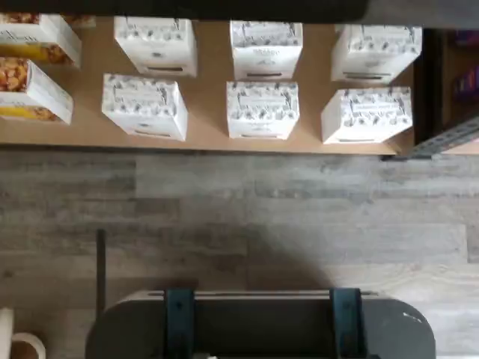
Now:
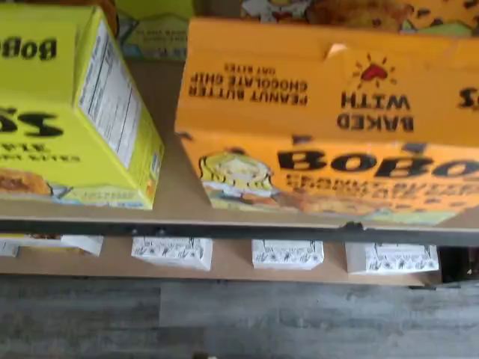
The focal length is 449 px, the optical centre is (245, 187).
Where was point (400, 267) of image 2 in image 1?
[374, 123]
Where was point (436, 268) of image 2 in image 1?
[410, 124]
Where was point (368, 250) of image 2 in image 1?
[343, 107]
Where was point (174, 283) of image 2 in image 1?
[149, 156]
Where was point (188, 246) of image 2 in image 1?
[161, 102]
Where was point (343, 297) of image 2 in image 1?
[317, 169]
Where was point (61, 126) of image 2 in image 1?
out of view
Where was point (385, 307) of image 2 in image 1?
[357, 178]
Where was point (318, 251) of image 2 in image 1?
[293, 108]
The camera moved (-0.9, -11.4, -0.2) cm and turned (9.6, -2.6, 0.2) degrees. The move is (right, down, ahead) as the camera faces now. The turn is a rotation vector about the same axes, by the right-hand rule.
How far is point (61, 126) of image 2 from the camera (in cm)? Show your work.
Same point in image 1: out of view, so can't triangulate
Depth ≈ 19.3 cm
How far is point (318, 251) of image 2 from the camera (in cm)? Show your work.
Same point in image 1: (293, 108)
Lens distortion: small
Without the rotation = (293, 108) rotated by (-9.6, 2.6, -0.2) degrees = (313, 184)
Disparity in y = 184 - 251 = -67 px
Pixels from centre = 184 - 187 = -3 px
Depth = (focal length * move down - pixels from centre * move ahead) / disparity = (449 * (-11.4) - (-3) * (-0.2)) / (-67) = (-5118.6 - 0.6) / (-67) = -5119.2 / (-67) = 76.4 cm
